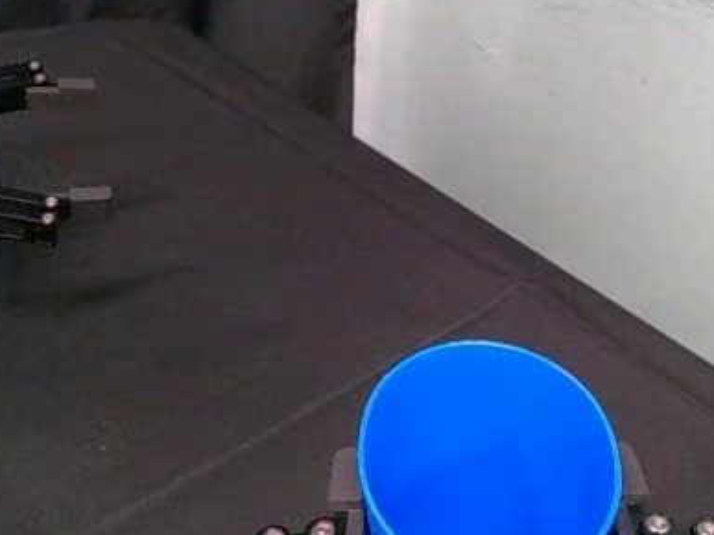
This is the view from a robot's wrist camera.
The surface at (642, 290) and the blue cup at (486, 486): which one is nearer to the camera?

blue cup at (486, 486)

The surface at (76, 126) and the surface at (76, 519): which one is nearer to the camera?

surface at (76, 519)

The surface at (115, 111) and the surface at (89, 179): which one is nearer to the camera?

surface at (89, 179)

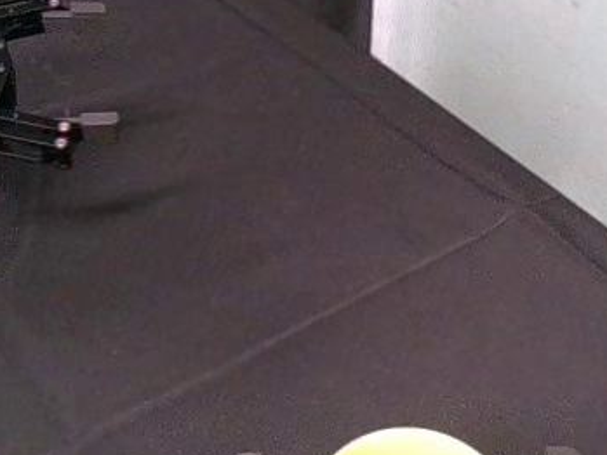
The surface at (519, 395) and the surface at (256, 231): which one is nearer to the camera?

surface at (519, 395)

The surface at (606, 151) and the surface at (526, 435): which one is nearer to the camera?

surface at (526, 435)

The surface at (435, 424) and the surface at (364, 0): which one is nearer to the camera?

surface at (435, 424)

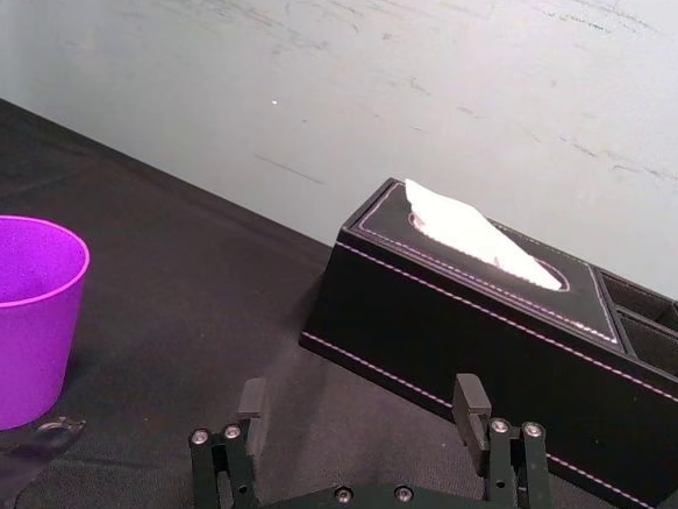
The surface at (282, 140) and the purple cup at (14, 315): which one is nearer to the camera?

purple cup at (14, 315)

The surface at (209, 104) and the surface at (533, 29): which one is nearer to the camera?

surface at (533, 29)

The surface at (616, 29) and the surface at (227, 284): which one is nearer to the camera?

surface at (227, 284)

